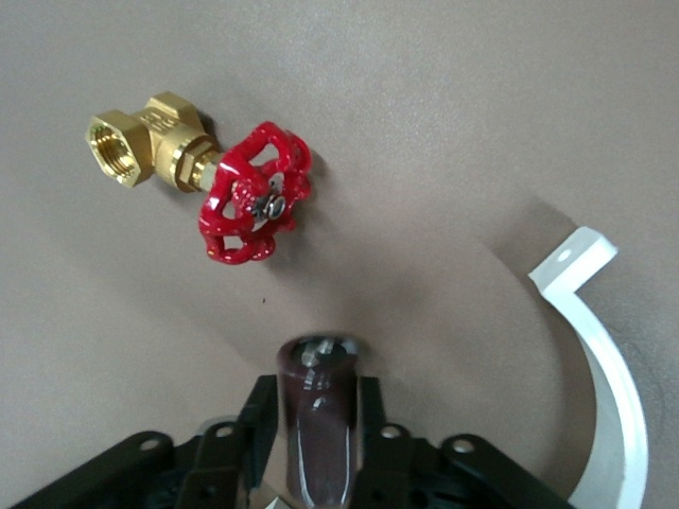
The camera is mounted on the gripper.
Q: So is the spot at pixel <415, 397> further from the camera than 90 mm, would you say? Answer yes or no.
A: yes
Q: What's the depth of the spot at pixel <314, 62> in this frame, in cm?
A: 15.7 cm
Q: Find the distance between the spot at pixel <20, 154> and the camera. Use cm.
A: 19.1 cm
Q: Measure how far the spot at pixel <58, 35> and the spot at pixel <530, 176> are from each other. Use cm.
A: 20.4 cm
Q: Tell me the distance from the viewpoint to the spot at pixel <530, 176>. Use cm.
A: 14.7 cm
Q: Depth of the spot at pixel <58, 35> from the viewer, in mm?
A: 177 mm
